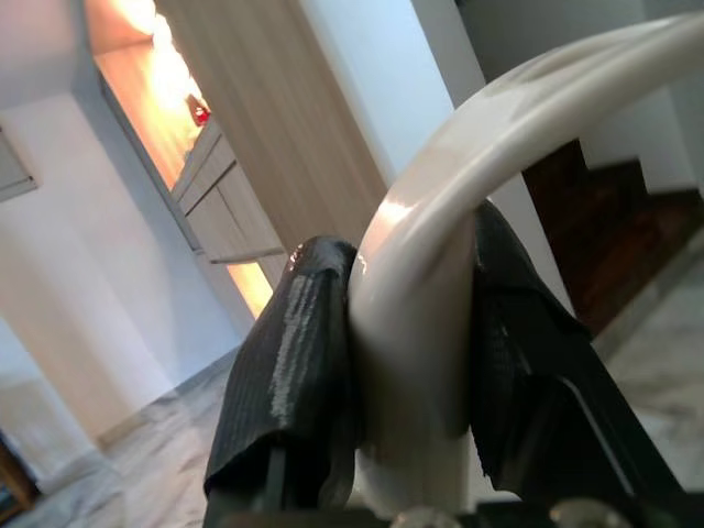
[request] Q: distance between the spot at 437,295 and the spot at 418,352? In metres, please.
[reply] That's roughly 0.009 metres.
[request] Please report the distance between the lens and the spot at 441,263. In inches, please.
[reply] It's about 2.4 inches away.
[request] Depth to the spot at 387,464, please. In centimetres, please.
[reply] That's 7.5 centimetres.
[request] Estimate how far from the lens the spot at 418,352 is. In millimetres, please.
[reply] It's roughly 65 millimetres from the lens.
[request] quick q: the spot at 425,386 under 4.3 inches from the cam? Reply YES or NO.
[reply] YES.
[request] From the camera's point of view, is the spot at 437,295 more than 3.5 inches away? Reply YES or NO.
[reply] NO.
